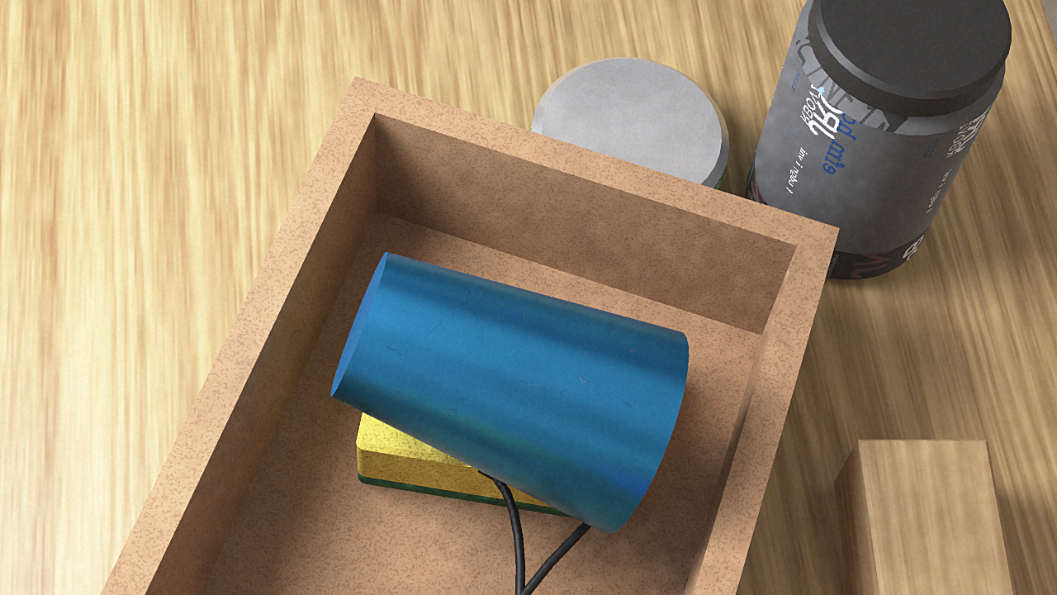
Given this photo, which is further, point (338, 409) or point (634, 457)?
point (338, 409)

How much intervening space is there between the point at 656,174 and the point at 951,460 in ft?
0.51

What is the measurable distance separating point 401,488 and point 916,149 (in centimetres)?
23.7

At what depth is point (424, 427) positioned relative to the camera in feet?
1.86

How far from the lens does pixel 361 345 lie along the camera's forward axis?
55.5 centimetres

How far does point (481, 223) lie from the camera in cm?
70.2

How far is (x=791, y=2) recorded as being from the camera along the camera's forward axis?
799mm

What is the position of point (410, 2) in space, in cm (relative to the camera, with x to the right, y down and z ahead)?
(-5.5, -13.8, 78.4)

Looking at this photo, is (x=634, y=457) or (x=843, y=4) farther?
(x=843, y=4)

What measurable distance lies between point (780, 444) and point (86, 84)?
1.128ft

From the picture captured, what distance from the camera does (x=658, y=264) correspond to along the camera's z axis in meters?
0.68

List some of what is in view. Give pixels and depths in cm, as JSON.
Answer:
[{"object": "cup", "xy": [518, 384], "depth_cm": 55.7}]

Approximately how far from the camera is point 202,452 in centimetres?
58.2

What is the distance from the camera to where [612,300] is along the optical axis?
2.321ft

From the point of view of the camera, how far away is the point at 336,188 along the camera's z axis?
2.101 feet

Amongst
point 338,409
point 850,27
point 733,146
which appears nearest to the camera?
point 850,27

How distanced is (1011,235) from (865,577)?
0.20 m

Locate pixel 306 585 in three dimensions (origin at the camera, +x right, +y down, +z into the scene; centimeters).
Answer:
(-8.4, 10.9, 63.6)
